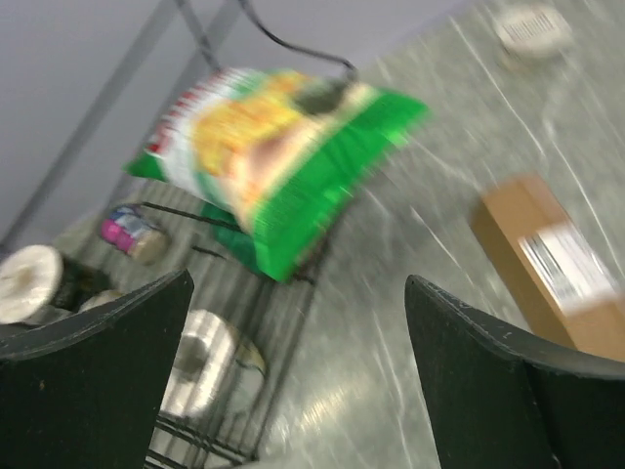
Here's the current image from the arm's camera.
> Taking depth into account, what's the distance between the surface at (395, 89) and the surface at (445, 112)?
9.3 cm
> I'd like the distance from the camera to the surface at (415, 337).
13.4 cm
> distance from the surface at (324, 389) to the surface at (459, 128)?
41.6 cm
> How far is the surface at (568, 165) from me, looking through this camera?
51.0 cm
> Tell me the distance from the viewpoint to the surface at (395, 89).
62.2 cm
